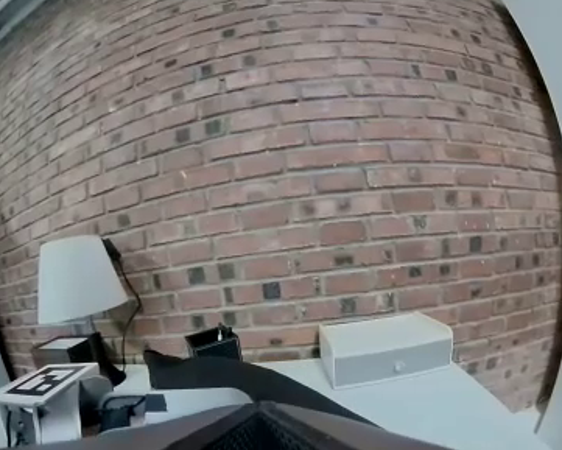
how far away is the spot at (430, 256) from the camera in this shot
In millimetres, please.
The spot at (430, 256) sits about 532mm away.

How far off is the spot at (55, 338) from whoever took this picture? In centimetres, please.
Approximately 51.1cm.

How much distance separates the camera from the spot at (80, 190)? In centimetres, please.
Depth: 57.4cm.

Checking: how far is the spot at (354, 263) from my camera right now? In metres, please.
0.535m, roughly.

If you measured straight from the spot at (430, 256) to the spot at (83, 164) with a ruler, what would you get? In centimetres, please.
Roughly 97.9cm in a straight line.

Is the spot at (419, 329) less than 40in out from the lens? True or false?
True.

